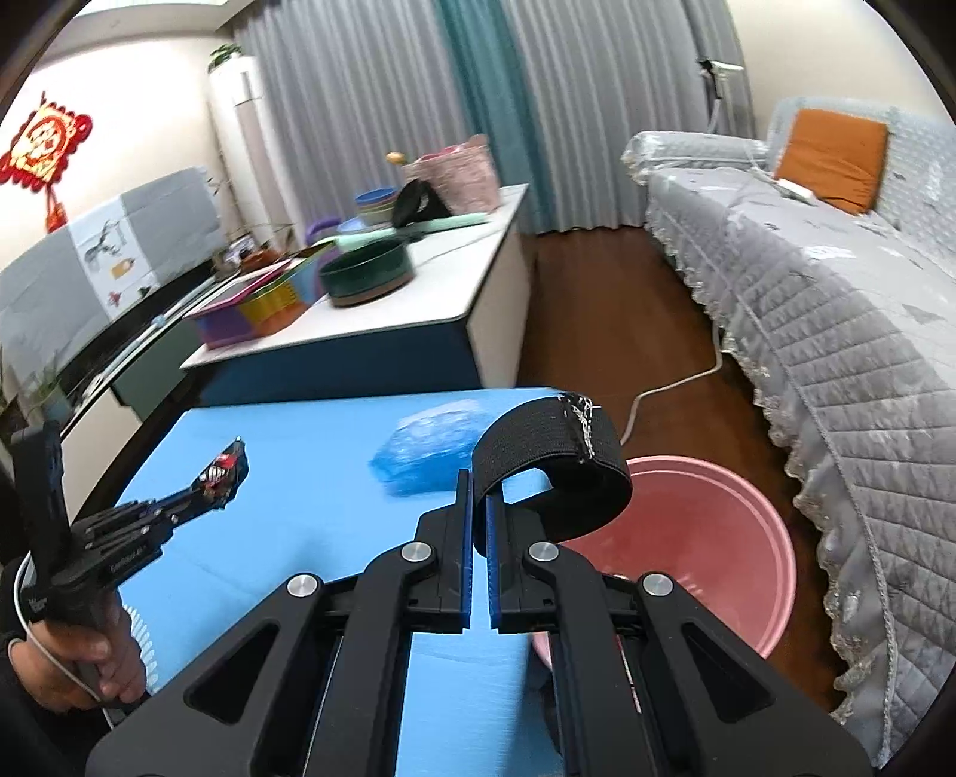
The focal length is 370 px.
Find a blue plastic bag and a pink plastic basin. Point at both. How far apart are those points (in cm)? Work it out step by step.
Blue plastic bag: at (433, 443), depth ~ 31.4 cm
Pink plastic basin: at (695, 522), depth ~ 33.4 cm
Offset in the image plane ~ 29.4 cm
Depth offset = 33.4 - 31.4 = 2.0 cm
Total distance = sqrt(offset in the image plane**2 + depth offset**2) = sqrt(29.4**2 + 2.0**2) = 29.5 cm
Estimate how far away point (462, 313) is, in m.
0.39
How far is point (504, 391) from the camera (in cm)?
42.6
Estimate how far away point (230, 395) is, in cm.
54.9
